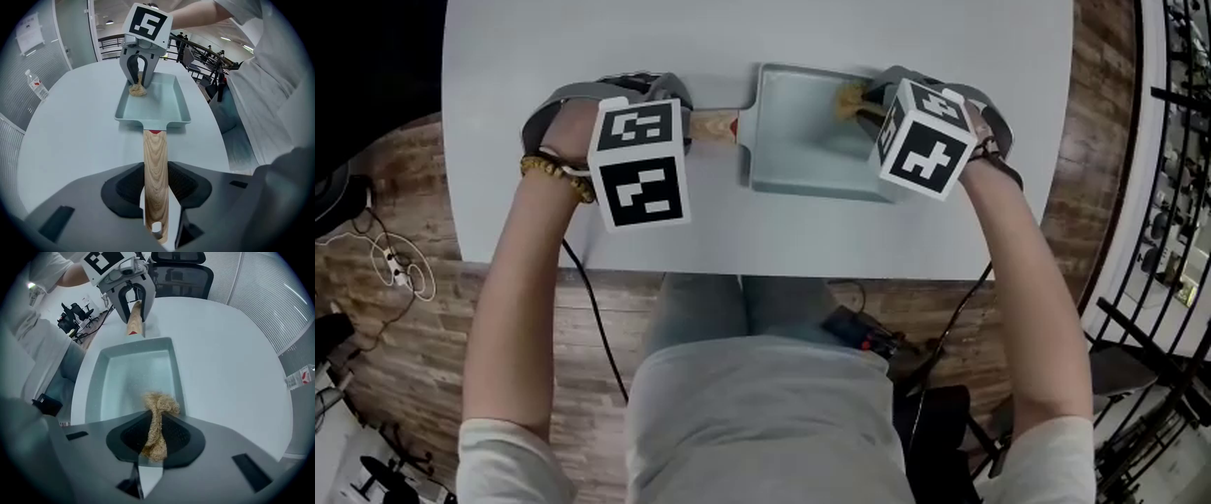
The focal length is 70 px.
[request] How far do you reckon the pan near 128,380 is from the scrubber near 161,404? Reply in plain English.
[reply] Close to 7.7 cm.
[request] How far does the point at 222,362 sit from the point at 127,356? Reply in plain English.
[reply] Estimated: 21.3 cm.
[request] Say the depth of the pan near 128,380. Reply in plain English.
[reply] Estimated at 13.8 cm.
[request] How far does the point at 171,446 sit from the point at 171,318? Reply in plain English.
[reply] That's roughly 31.4 cm.
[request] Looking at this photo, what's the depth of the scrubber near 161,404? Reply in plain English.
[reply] I'd estimate 11.0 cm.
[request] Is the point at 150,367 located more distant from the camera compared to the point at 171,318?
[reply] No
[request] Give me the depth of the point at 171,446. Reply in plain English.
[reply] Looks like 7.1 cm.
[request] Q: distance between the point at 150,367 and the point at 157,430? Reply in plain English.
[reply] About 10.8 cm, straight-line.
